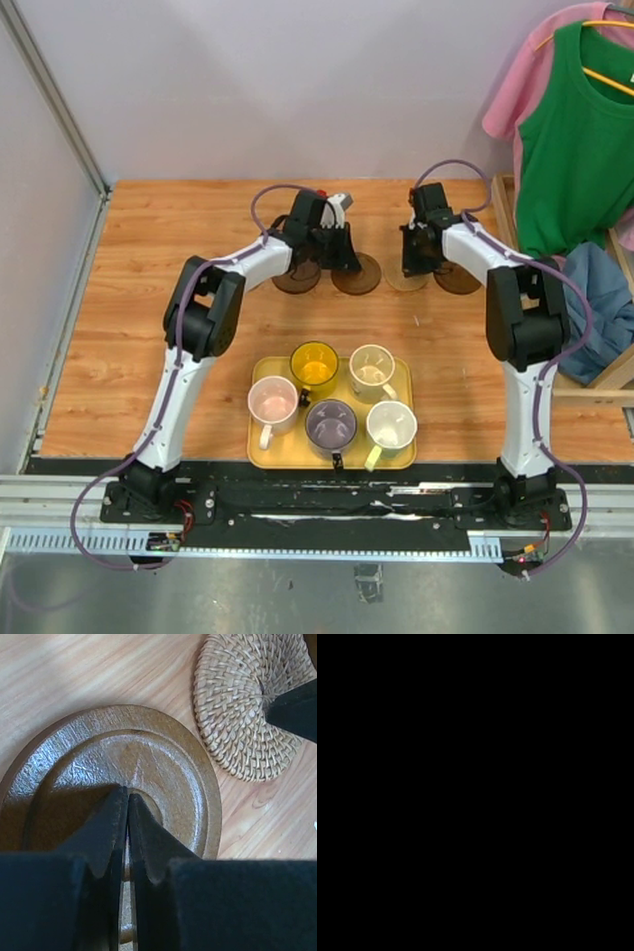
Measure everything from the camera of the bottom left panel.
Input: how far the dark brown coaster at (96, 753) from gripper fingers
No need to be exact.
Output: 2 cm
